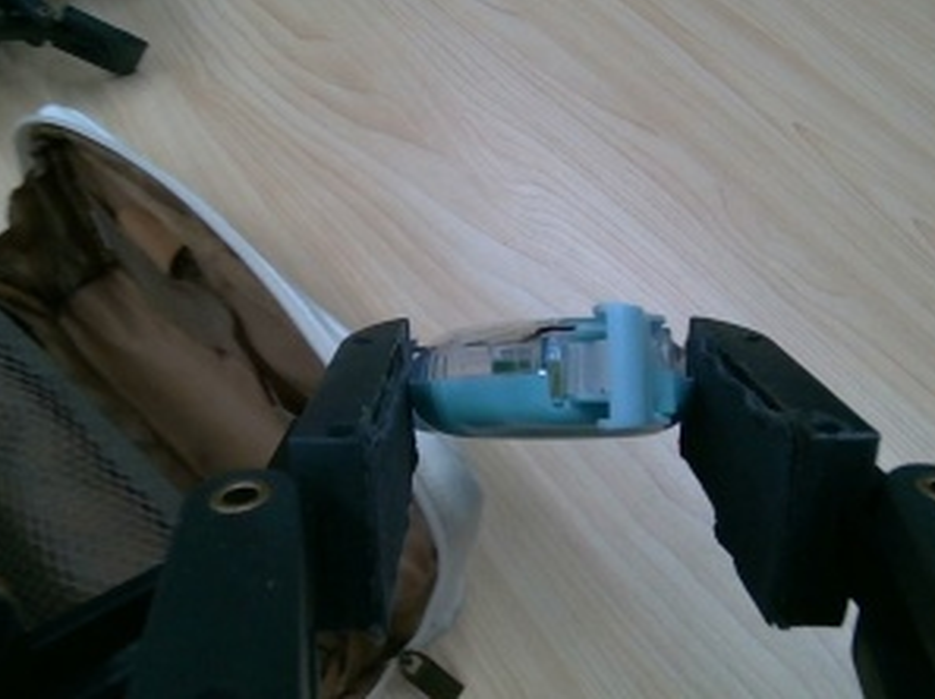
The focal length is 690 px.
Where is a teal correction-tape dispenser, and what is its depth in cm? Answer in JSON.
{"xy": [561, 376], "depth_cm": 8.4}
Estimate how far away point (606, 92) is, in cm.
36.4
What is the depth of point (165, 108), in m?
0.357
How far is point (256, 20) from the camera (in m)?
0.389
